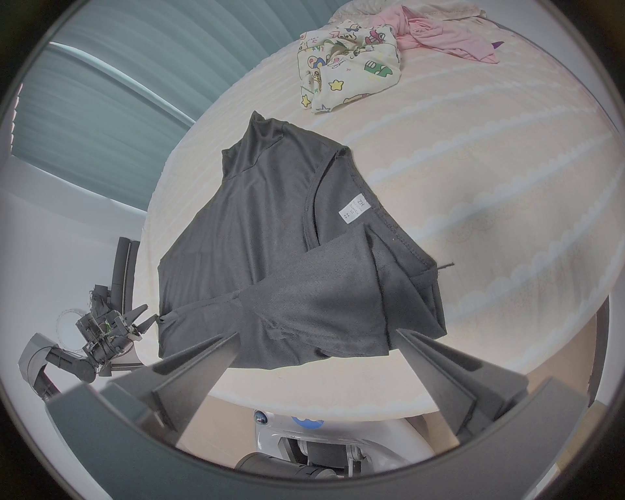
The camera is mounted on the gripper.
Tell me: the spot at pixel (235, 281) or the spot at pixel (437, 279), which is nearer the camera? the spot at pixel (437, 279)
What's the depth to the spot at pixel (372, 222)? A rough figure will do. 6 inches
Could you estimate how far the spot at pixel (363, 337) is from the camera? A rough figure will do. 5 inches
